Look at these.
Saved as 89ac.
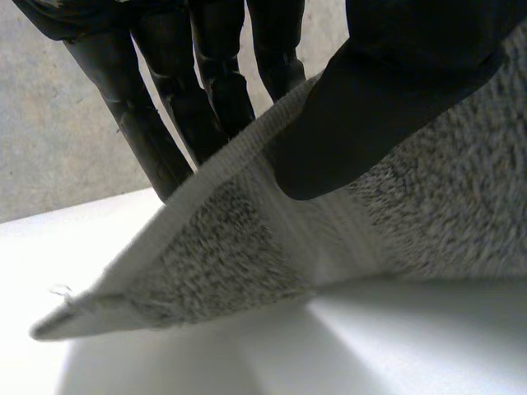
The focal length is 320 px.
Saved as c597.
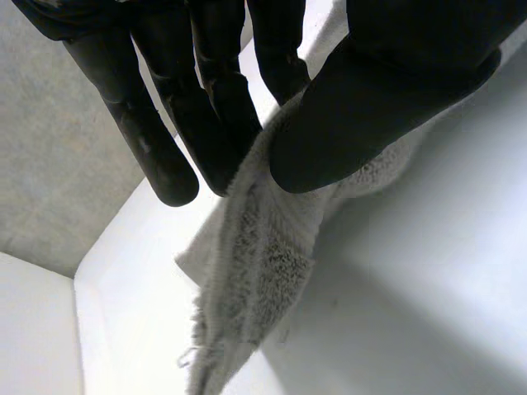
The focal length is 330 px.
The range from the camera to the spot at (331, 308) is 26.1 centimetres.
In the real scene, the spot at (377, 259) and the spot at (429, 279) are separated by 4.1 centimetres, point to point.
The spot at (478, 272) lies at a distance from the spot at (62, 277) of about 74.7 centimetres.
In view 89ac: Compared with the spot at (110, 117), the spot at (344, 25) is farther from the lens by 13.0 centimetres.
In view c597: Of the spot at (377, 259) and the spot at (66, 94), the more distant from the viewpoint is the spot at (66, 94).
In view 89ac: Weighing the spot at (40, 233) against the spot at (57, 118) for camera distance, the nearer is the spot at (40, 233).
